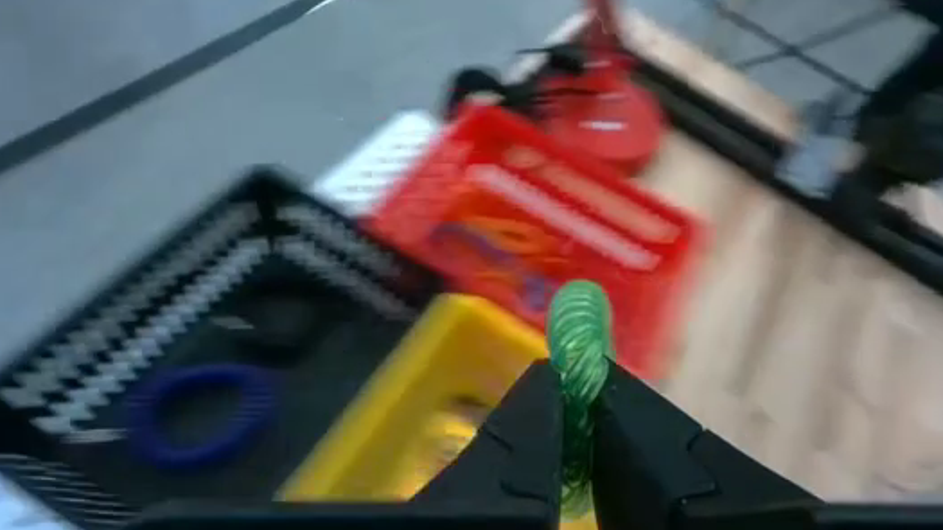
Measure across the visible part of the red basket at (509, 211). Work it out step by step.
True span ≈ 15.2 cm
Opposite edges: (419, 163), (674, 310)
Span in pixels = √((674 - 419)² + (310 - 163)²) = 294 px
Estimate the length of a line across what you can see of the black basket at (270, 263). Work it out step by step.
True span ≈ 10.7 cm
Opposite edges: (127, 271), (288, 474)
Span in pixels = √((288 - 127)² + (474 - 271)²) = 259 px
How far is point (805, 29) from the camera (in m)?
2.67
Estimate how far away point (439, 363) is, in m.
0.26
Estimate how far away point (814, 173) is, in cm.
66.6
